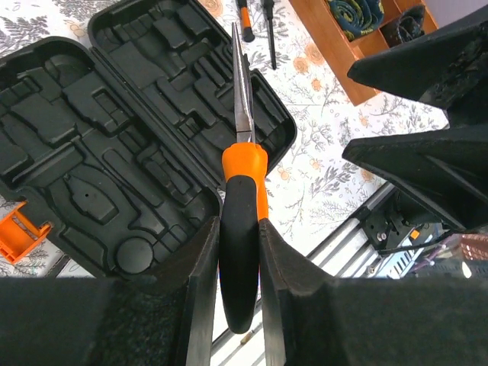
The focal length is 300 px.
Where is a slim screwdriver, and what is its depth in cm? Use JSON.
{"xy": [248, 36], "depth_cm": 41.7}
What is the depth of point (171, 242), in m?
0.326
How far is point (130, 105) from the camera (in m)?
0.309
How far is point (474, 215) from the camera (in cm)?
15.5
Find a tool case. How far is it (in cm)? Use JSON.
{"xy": [117, 129], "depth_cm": 31.2}
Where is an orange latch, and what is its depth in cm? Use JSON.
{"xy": [20, 236], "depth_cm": 26.8}
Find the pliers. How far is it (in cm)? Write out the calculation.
Pixel: (245, 160)
Opposite edges: (225, 177), (264, 179)
Apparent size = sqrt((264 - 225)^2 + (179 - 177)^2) = 39 px
Actual size ≈ 2.0 cm
Depth = focal length * actual size / apparent size = 300 * 2.0 / 39 = 15.4 cm
